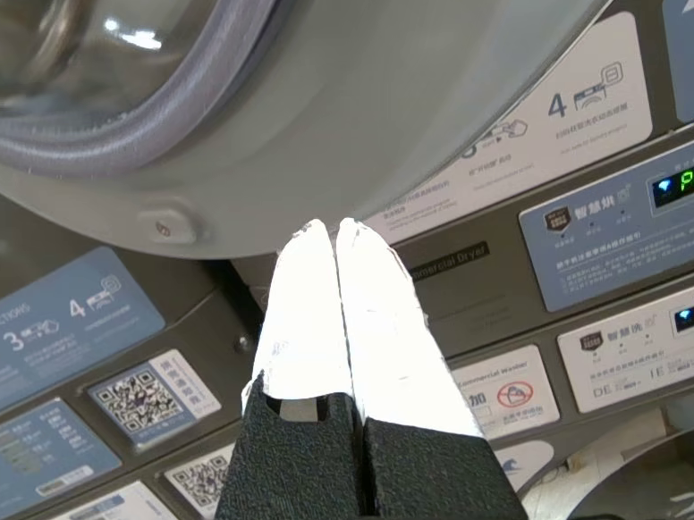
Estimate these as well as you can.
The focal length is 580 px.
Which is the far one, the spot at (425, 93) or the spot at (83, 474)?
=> The spot at (83, 474)
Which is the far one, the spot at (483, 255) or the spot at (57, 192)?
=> The spot at (483, 255)
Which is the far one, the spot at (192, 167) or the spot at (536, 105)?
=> The spot at (536, 105)
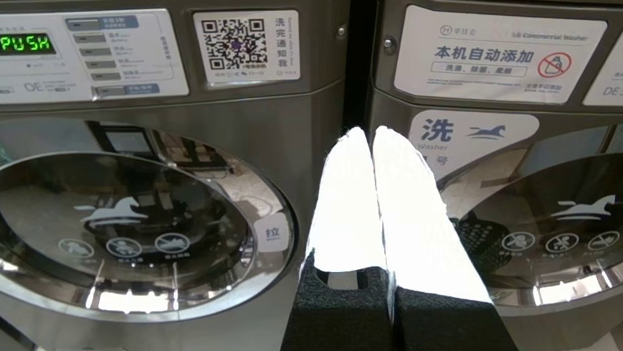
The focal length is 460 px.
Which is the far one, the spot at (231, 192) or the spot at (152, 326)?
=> The spot at (152, 326)
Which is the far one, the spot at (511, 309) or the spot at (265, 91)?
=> The spot at (511, 309)
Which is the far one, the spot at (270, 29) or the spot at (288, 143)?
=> The spot at (288, 143)
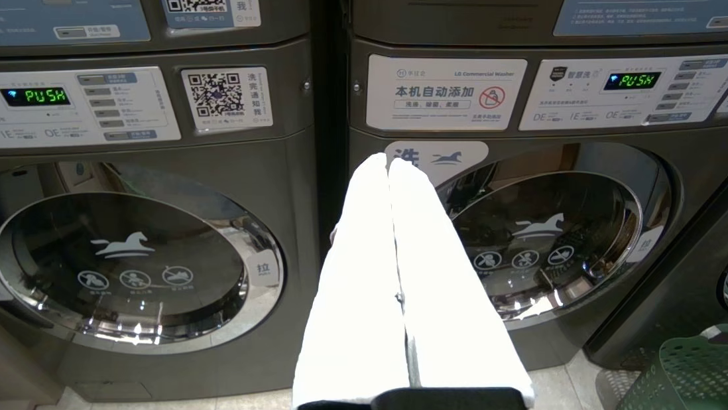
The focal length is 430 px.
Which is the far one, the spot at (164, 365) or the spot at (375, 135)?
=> The spot at (164, 365)
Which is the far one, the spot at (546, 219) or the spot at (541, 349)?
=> The spot at (541, 349)
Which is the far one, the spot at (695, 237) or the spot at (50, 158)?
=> The spot at (695, 237)
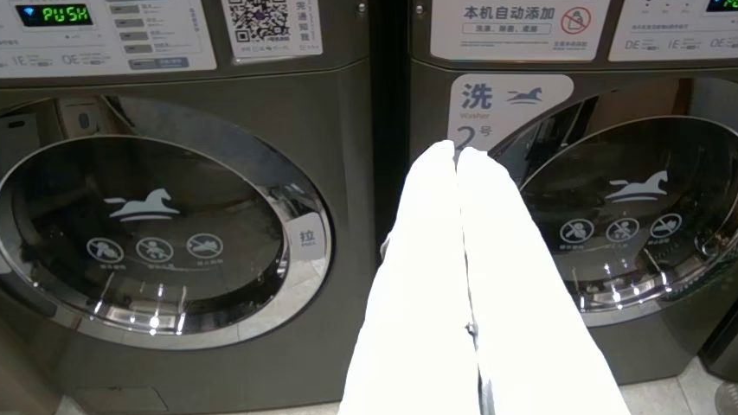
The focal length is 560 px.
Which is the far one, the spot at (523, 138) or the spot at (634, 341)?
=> The spot at (634, 341)
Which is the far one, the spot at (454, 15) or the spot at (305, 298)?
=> The spot at (305, 298)
